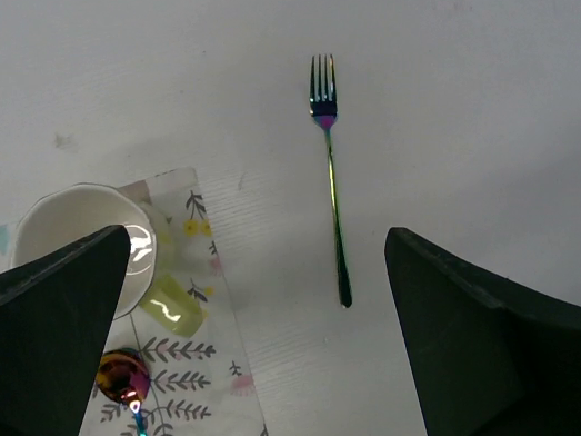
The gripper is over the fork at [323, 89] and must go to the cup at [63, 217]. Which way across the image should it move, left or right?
left
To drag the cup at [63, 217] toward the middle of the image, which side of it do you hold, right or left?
right
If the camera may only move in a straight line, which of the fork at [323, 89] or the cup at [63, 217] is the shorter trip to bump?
the cup
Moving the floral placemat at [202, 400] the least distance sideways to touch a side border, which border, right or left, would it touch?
left
